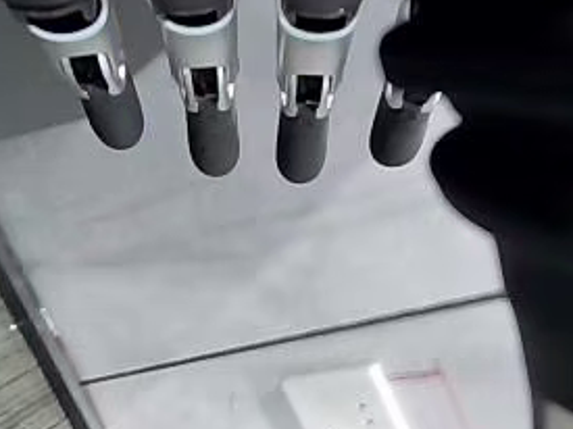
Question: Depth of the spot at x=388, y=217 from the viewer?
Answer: Around 0.381 m

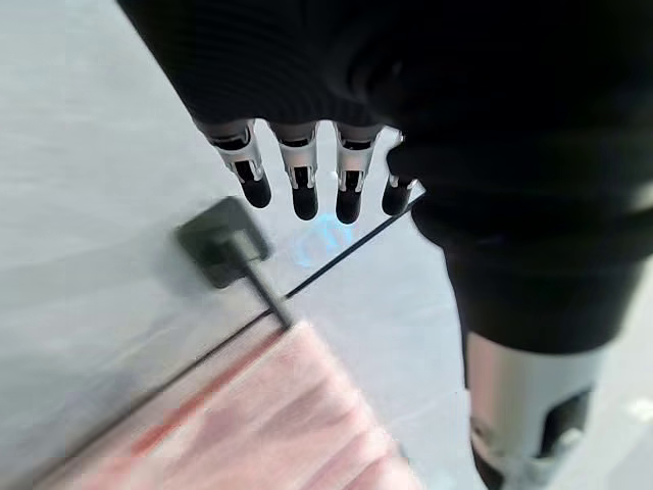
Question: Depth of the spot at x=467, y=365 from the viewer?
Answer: Around 0.098 m

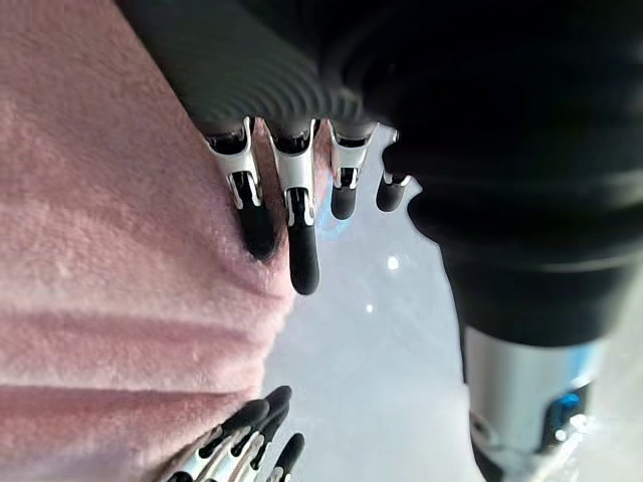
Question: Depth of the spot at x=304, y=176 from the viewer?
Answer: Around 0.133 m

